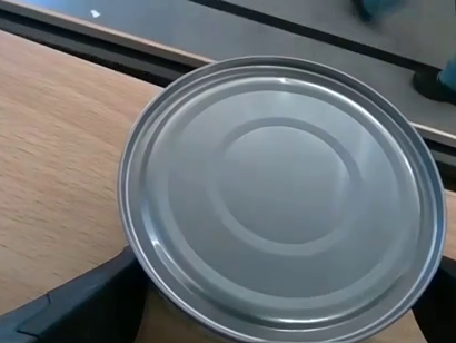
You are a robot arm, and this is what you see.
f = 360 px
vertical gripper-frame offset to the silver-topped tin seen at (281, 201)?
0.023 metres up

